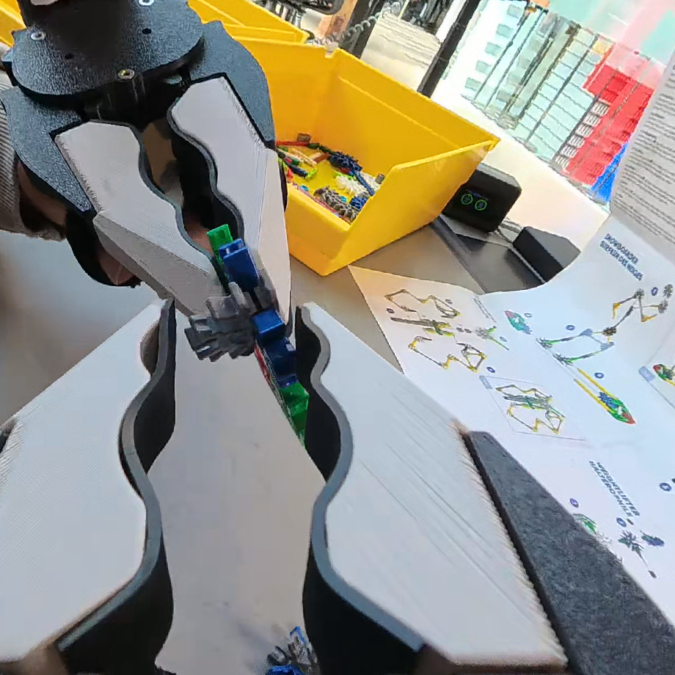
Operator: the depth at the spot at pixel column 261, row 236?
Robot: ~18.0 centimeters
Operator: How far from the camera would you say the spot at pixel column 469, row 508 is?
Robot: ~8.4 centimeters
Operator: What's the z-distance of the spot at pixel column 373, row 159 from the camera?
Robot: ~70.9 centimeters
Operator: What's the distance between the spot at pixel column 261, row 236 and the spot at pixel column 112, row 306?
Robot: ~18.9 centimeters
